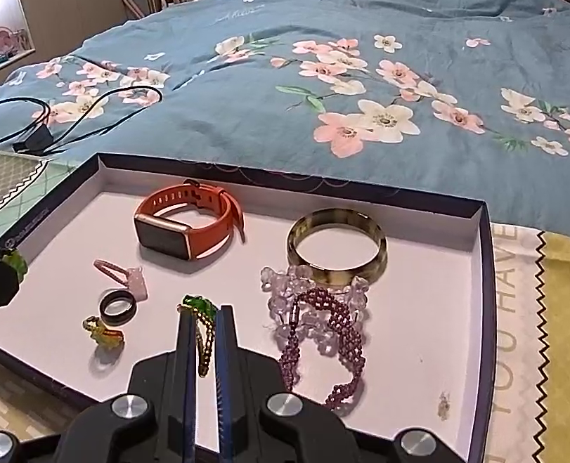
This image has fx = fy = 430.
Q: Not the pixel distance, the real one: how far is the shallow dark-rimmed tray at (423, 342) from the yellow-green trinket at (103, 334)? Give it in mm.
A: Looks like 165 millimeters.
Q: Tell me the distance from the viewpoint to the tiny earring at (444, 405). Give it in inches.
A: It's 7.2 inches away.
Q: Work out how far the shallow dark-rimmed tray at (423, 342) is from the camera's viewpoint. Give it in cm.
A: That's 21.2 centimeters.
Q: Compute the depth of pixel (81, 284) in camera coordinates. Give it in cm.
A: It's roughly 25.2 centimeters from the lens.
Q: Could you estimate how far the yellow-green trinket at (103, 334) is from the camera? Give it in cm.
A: It's 20.2 centimeters away.
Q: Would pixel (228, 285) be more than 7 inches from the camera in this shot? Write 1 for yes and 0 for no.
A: 1
